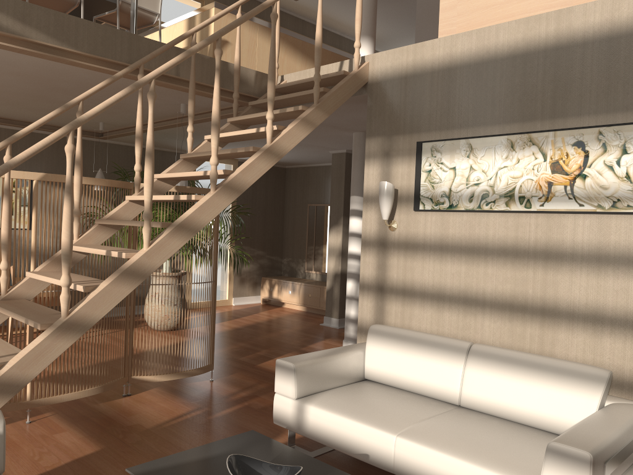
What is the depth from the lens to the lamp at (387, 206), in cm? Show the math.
Edges: (389, 182), (389, 230)
Physical size across the view ≈ 34.7 cm
Size in the image = 230 - 182 = 48 px
Focal length ≈ 550 px
Depth = focal length × physical size / size in the image = 550 × 34.7 / 48 = 397.6 cm
